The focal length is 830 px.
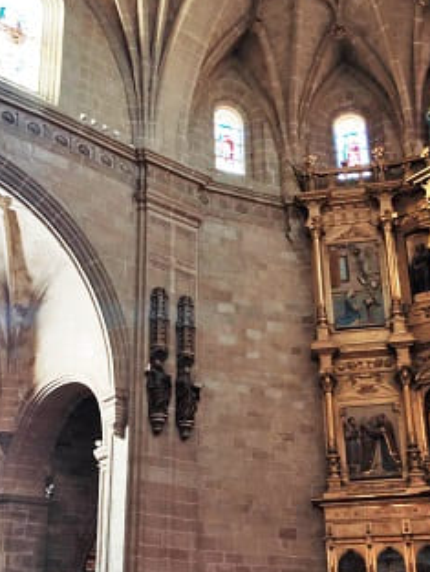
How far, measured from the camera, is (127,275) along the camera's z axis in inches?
638

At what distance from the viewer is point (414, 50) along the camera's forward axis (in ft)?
68.1

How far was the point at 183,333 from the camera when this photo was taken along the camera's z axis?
634 inches

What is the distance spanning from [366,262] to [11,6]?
9329mm

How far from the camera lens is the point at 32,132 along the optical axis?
16.0 m

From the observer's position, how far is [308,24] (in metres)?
20.9

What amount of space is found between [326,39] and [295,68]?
4.00 ft

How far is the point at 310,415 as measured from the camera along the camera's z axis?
17.6 metres

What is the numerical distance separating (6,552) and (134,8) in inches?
472

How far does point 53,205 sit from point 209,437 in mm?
5397

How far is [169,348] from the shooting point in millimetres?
15879

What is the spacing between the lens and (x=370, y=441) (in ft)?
56.1

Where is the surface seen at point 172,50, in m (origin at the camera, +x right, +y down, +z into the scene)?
(-0.90, -5.09, 18.39)

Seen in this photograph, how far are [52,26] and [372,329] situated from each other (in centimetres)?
939

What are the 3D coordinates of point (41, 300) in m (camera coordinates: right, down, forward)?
(-3.87, 0.34, 18.56)

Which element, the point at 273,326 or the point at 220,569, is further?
the point at 273,326

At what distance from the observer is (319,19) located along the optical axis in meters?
21.0

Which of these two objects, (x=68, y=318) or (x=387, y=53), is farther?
(x=387, y=53)

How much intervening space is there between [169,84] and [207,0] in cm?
198

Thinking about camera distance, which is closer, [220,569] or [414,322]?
[220,569]

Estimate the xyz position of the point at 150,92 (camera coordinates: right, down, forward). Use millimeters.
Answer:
(-1360, -4120, 18072)
